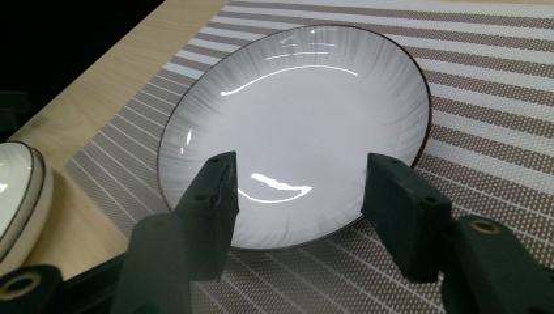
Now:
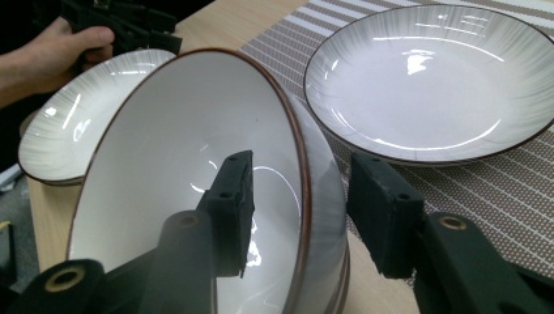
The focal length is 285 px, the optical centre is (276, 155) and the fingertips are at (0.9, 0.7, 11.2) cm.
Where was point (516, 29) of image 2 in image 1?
[375, 42]
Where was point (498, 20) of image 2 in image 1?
[357, 34]
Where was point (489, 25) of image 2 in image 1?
[350, 41]
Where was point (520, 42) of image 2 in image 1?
[382, 55]
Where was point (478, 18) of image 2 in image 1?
[328, 38]
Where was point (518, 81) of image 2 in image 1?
[390, 101]
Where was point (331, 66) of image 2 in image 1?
[184, 141]
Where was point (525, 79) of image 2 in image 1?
[396, 97]
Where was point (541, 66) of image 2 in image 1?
[406, 79]
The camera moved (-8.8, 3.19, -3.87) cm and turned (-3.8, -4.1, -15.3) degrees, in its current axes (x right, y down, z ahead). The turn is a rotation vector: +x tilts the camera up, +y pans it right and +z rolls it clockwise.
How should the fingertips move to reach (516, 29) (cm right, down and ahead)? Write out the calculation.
Same point in image 1: (375, 42)
Lens distortion: small
With the camera's turn undone = (375, 42) rotated by (3.8, 4.1, 15.3) degrees = (432, 51)
Disparity in x = 432 - 516 = -84 px
Pixels from centre = 432 - 276 = 156 px
Depth = (focal length * move right - pixels from centre * move ahead) / disparity = (285 * (-8.8) - 156 * (-3.87)) / (-84) = (-2508 - (-603.72)) / (-84) = -1904.28 / (-84) = 22.7 cm
Right of the camera ≈ 19.4 cm
Down from the camera ≈ -10.2 cm
From the fingertips = (right, down, depth) - fingertips = (19.4, -10.2, 22.7) - (0.9, 0.7, 11.2) = (18.5, -10.9, 11.5) cm
Would the fingertips close on that exact spot? no
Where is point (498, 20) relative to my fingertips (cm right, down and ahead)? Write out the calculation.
Same point in image 1: (357, 34)
Lens distortion: small
With the camera's turn undone = (357, 34) rotated by (3.8, 4.1, 15.3) degrees = (416, 38)
Disparity in x = 416 - 498 = -82 px
Pixels from centre = 416 - 276 = 140 px
Depth = (focal length * move right - pixels from centre * move ahead) / disparity = (285 * (-8.8) - 140 * (-3.87)) / (-82) = (-2508 - (-541.8)) / (-82) = -1966.2 / (-82) = 24.0 cm
Right of the camera ≈ 18.9 cm
Down from the camera ≈ -11.6 cm
From the fingertips = (right, down, depth) - fingertips = (18.9, -11.6, 24.0) - (0.9, 0.7, 11.2) = (18.0, -12.3, 12.8) cm
Would the fingertips close on that exact spot? no
